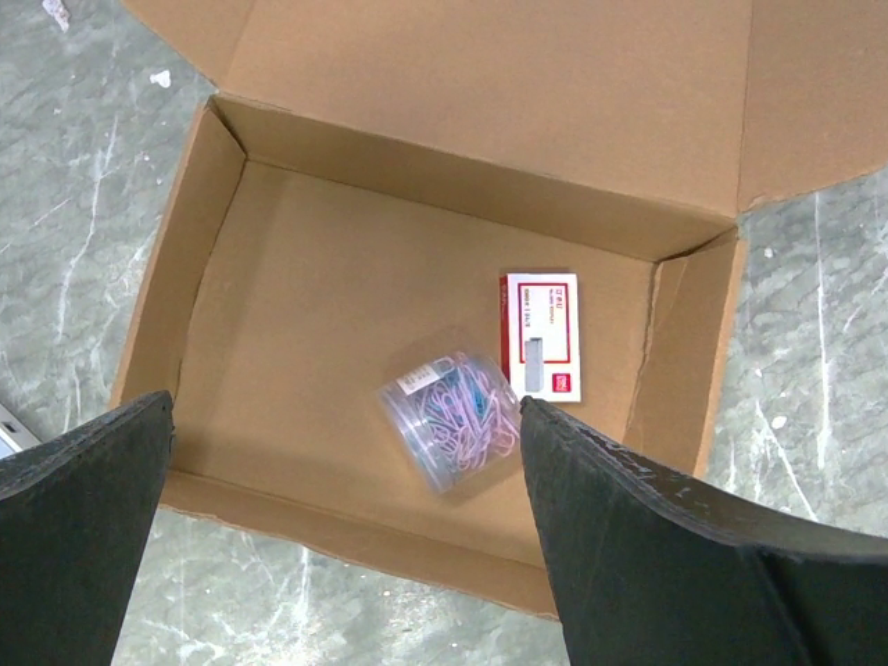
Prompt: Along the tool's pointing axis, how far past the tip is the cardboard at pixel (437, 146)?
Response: ~16.7 cm

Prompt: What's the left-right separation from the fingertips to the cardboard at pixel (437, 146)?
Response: Right by 3.7 cm

